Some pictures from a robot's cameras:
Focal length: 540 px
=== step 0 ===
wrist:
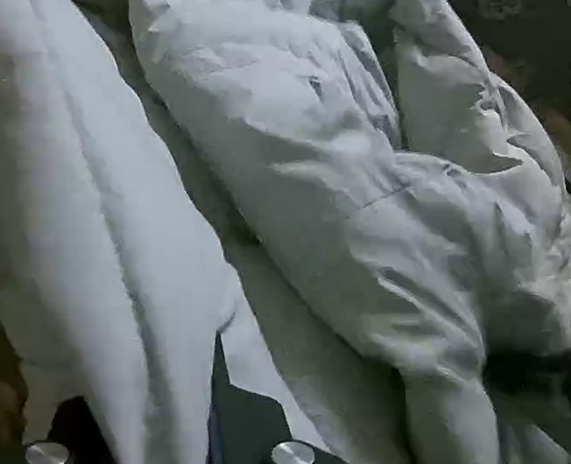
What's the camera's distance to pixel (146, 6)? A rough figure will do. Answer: 18 centimetres
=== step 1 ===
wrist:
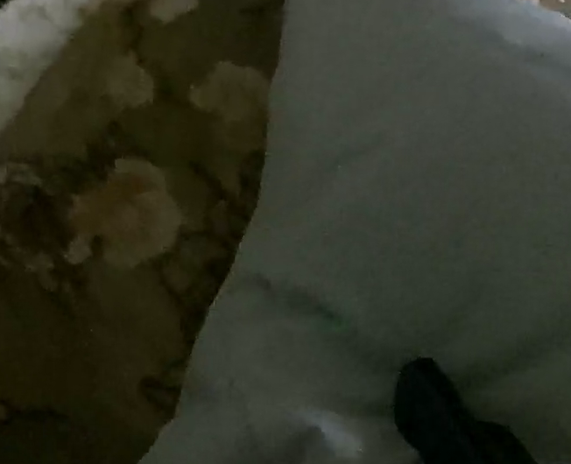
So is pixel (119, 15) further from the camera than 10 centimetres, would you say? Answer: Yes
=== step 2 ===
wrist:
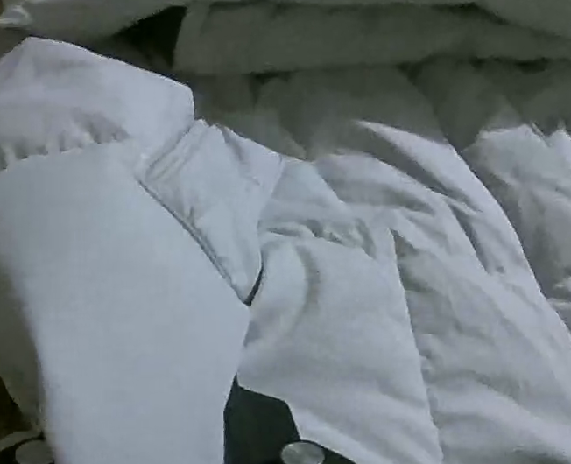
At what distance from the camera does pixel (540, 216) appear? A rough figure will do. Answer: 28 centimetres
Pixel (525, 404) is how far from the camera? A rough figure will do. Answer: 22 centimetres
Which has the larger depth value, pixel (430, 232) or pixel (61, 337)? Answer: Pixel (430, 232)
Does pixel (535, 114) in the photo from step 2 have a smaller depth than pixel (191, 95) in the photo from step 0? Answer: No
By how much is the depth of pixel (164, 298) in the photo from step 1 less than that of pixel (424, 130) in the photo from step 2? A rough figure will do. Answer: 13 centimetres
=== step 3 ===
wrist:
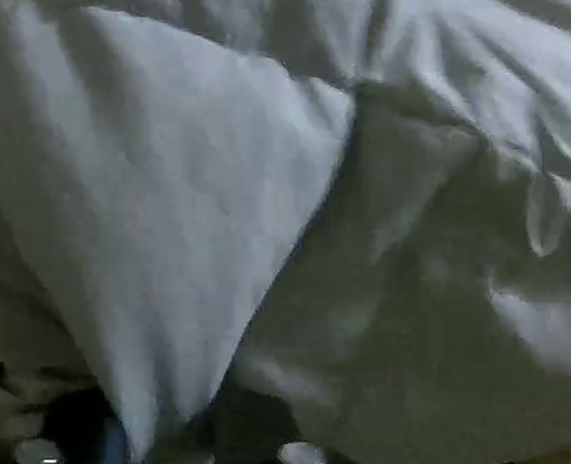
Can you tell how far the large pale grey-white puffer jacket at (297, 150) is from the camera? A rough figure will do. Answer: 11 centimetres
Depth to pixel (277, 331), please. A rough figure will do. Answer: 13 centimetres
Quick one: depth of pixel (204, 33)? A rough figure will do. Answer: 10 centimetres
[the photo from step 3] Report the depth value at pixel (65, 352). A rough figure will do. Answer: 11 centimetres
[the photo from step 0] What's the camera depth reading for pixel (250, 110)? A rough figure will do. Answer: 18 centimetres
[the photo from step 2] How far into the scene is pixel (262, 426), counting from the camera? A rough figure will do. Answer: 9 centimetres
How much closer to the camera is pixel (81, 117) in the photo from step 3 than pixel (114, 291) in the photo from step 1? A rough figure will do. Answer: 9 centimetres
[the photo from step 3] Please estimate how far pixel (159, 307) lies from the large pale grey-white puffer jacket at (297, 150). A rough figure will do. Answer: 4 centimetres
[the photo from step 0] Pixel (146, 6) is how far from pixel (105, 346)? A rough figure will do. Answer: 14 centimetres
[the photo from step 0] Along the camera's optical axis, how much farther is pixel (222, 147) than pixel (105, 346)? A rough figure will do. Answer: 9 centimetres
